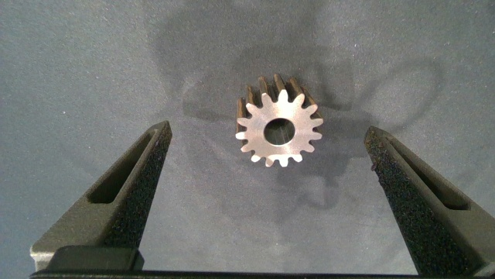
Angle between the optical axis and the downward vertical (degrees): 31
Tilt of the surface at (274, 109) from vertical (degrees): 88
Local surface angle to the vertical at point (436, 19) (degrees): 90
